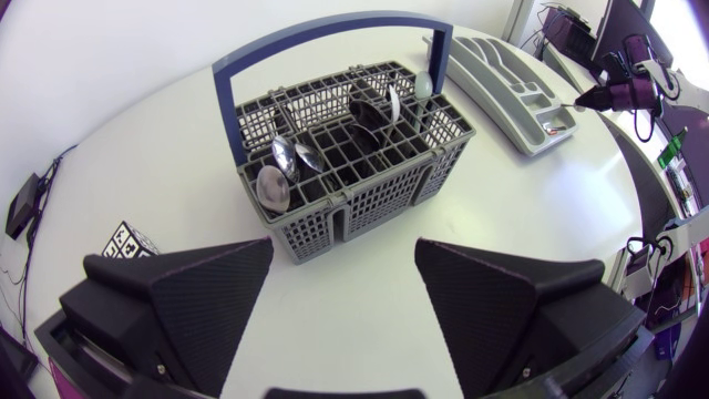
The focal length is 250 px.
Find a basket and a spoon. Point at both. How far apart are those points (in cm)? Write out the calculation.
Basket: at (370, 184), depth: about 19.2 cm
Spoon: at (271, 184), depth: about 16.3 cm
Difference across the image: about 6.9 cm
Depth difference = 19.2 - 16.3 = 2.9 cm
Straight-line distance = sqrt(difference across the image^2 + depth difference^2) = sqrt(6.9^2 + 2.9^2) = 7.5 cm
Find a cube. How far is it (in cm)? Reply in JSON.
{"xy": [139, 249], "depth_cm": 20.5}
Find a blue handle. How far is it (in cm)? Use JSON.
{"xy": [343, 22], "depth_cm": 13.8}
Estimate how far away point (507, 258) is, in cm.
5.9
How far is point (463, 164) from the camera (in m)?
0.35
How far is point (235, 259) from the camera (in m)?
0.08
